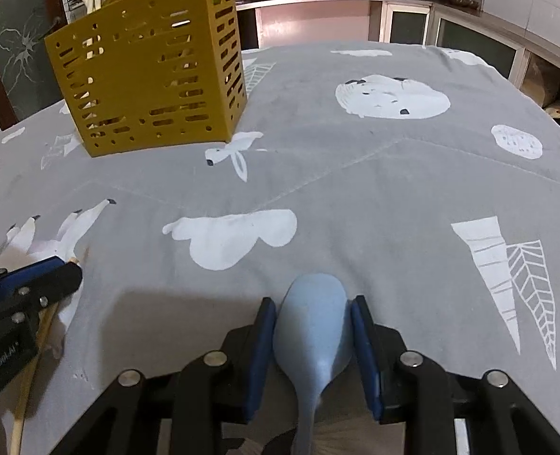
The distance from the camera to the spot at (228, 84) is 205 millimeters.
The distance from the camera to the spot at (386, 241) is 145 millimeters.
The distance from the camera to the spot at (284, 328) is 110 millimeters.
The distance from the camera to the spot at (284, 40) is 1008 millimeters.
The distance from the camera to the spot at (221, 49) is 179 millimeters.
